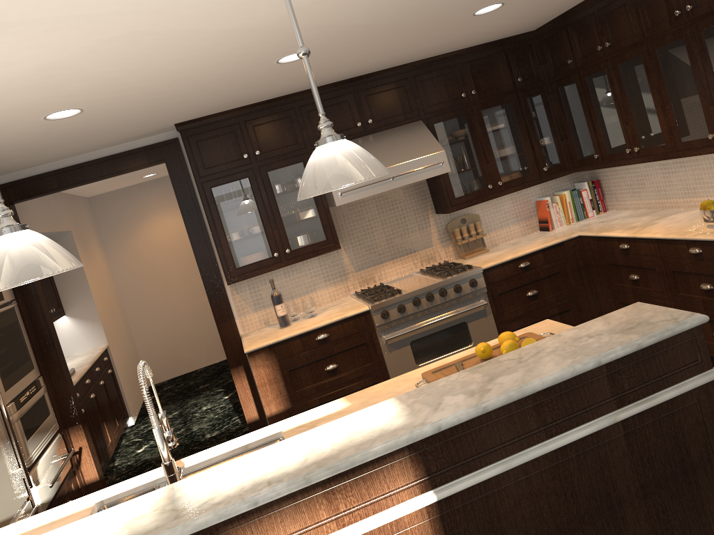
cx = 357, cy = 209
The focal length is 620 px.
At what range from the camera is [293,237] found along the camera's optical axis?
15.4ft

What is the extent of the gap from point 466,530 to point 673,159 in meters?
3.66

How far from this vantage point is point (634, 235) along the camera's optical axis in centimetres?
424

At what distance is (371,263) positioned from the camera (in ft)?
16.9

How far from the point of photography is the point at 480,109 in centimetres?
507

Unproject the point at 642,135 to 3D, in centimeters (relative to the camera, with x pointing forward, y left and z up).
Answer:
(435, -202, 52)

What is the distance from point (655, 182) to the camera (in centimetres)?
480

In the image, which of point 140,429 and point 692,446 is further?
point 140,429

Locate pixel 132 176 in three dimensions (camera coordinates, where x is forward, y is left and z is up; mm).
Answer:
(7069, 2582, 377)

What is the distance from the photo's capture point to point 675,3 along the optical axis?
3739 millimetres

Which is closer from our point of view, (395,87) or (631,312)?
(631,312)

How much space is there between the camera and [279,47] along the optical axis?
3.20 metres

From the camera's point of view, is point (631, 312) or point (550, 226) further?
point (550, 226)

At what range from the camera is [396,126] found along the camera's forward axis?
490 cm

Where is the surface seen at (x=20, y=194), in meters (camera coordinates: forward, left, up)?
(4.54, 2.48, 0.11)

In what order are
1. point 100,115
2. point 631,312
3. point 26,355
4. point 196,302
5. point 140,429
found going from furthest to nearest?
point 196,302 > point 140,429 > point 26,355 > point 100,115 > point 631,312

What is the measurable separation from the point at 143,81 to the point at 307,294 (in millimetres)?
2447

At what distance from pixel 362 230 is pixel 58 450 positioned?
2.72 metres

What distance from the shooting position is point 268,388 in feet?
14.2

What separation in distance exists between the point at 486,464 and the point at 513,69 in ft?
13.0

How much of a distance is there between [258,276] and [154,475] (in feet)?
8.19

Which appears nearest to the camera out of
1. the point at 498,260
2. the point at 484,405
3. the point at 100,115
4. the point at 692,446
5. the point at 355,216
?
the point at 484,405

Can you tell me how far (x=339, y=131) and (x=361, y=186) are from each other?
565 millimetres
